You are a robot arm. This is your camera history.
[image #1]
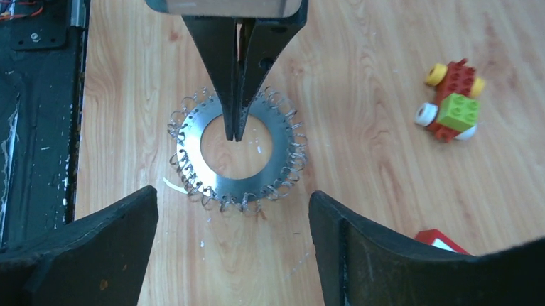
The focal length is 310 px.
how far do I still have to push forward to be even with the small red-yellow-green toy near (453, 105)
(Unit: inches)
7.2 inches.
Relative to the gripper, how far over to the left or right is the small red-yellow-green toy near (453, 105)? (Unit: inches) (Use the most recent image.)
Right by 9.5 inches.
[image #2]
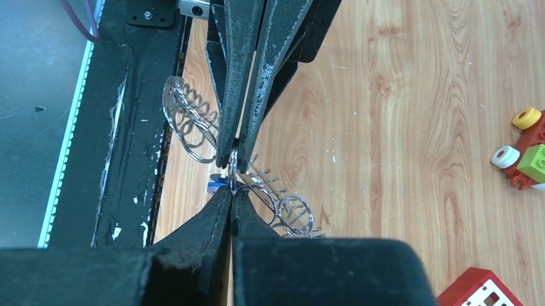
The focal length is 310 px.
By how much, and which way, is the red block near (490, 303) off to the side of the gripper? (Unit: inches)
Right by 10.5 inches.
